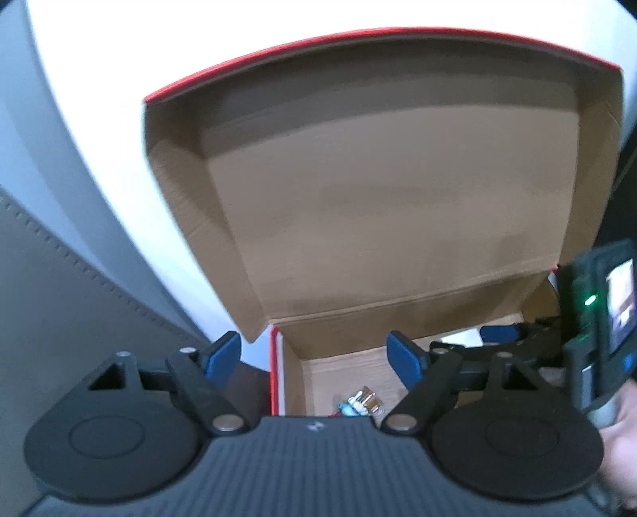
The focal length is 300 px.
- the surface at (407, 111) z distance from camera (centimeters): 15.1
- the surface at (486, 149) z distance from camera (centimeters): 15.4
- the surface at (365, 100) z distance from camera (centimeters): 15.2
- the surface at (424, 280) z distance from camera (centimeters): 23.7
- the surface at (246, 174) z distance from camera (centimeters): 18.1
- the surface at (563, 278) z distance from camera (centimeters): 12.8
